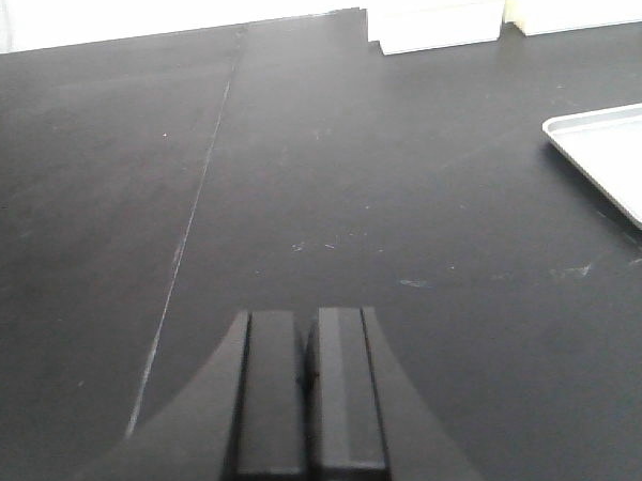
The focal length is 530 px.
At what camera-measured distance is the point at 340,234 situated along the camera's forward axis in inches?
13.98

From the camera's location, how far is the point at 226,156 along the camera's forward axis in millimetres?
459

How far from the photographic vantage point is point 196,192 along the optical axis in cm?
41.8

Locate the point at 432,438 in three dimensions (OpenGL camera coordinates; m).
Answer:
(0.016, -0.028, -0.076)

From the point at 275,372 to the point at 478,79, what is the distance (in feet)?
1.61

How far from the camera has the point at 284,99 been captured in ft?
1.76

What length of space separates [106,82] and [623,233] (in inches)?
22.77

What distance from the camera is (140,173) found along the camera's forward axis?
453 millimetres

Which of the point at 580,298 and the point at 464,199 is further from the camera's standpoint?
the point at 464,199

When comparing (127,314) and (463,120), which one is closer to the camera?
(127,314)

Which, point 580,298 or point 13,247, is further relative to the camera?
point 13,247

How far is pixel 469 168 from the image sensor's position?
39.8 centimetres

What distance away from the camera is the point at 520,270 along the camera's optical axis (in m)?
0.31

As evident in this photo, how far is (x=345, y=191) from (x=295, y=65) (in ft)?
0.91

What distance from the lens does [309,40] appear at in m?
0.67

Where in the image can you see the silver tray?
(616, 151)

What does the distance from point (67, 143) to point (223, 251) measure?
0.27 m

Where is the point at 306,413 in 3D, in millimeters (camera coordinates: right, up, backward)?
(-2, -28, -87)
